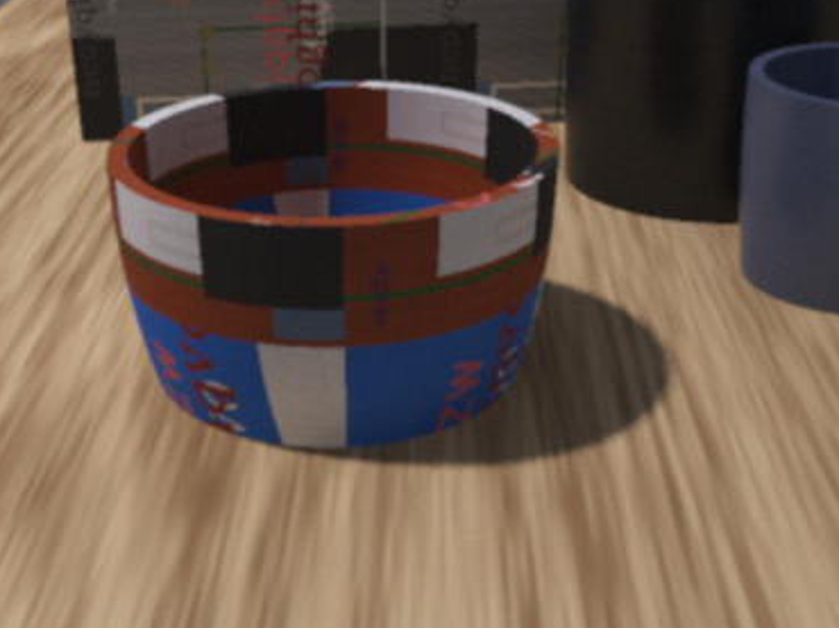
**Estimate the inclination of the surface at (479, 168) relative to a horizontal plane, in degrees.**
86 deg

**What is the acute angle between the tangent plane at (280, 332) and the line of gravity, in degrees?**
6 deg

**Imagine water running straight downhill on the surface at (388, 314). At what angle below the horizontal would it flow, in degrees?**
86 deg

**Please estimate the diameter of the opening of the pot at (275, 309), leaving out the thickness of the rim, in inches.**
3.8 in

